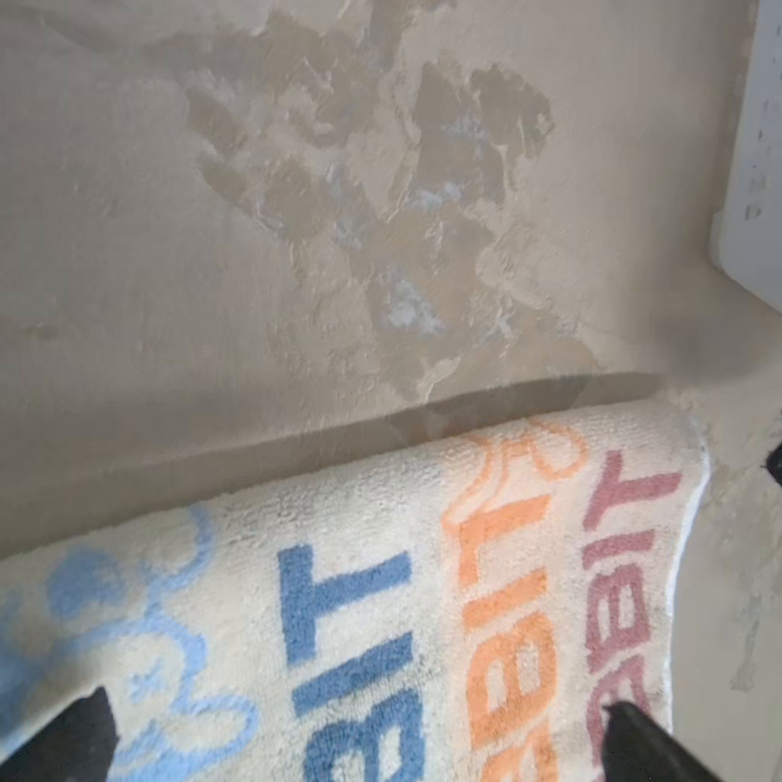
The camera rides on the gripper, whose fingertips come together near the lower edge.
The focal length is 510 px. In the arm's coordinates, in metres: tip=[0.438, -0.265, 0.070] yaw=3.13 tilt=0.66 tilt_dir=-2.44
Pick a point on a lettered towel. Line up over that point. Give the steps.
Lettered towel: pixel (361, 640)
Going straight down, the gripper lands at: (270, 646)
Offset right in the image ≈ 0.028 m
Offset up in the image ≈ -0.006 m
Image right, in the arm's axes = (cos(yaw), sin(yaw)) = (cos(3.13), sin(3.13)) = (-1.000, 0.012)
Image up, in the arm's axes = (-sin(yaw), cos(yaw)) = (-0.012, -1.000)
Move = offset right × image right + offset up × image up = 0.028 × (-1.000, 0.012) + (-0.006) × (-0.012, -1.000) = (-0.028, 0.006) m
Goal = tip + move = (0.438, -0.265) + (-0.028, 0.006) = (0.410, -0.259) m
Distance to move = √((-0.028)² + 0.006²) = 0.029 m
Lined up before moving (within 0.02 m)? 0.029 ≥ 0.02, so no
